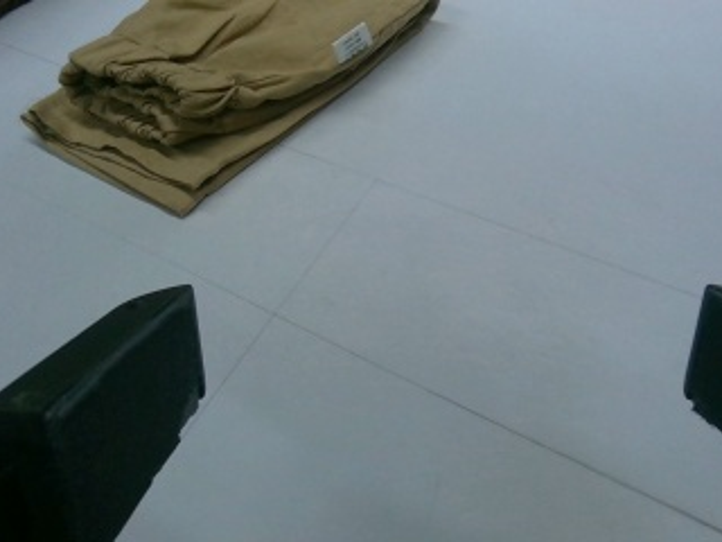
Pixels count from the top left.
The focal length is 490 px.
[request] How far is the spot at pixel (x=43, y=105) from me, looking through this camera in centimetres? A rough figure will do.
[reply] 30cm
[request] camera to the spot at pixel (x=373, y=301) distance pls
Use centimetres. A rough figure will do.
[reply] 22cm
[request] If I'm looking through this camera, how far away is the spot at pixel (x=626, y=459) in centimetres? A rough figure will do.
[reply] 17cm
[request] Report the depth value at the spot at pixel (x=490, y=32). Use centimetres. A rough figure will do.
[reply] 34cm
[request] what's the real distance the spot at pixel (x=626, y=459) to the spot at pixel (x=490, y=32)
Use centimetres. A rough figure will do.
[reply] 29cm
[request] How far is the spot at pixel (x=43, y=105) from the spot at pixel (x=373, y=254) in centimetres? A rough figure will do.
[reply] 22cm
